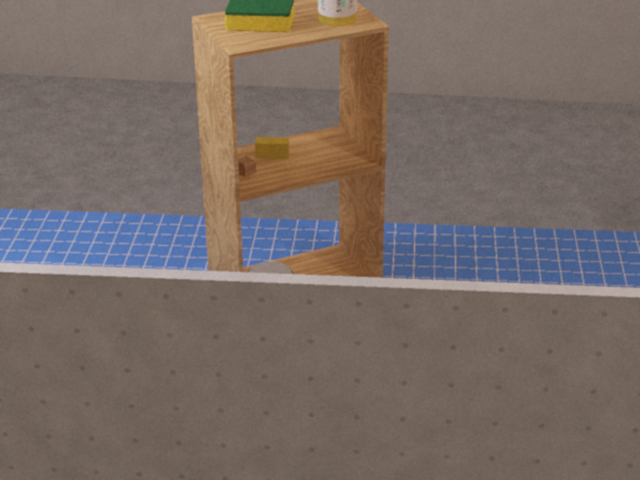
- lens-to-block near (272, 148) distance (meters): 2.1
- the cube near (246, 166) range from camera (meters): 2.1
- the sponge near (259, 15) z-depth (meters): 1.9
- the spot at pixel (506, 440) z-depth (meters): 1.6
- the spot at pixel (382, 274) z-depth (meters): 2.2
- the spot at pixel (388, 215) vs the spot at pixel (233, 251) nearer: spot at pixel (233, 251)
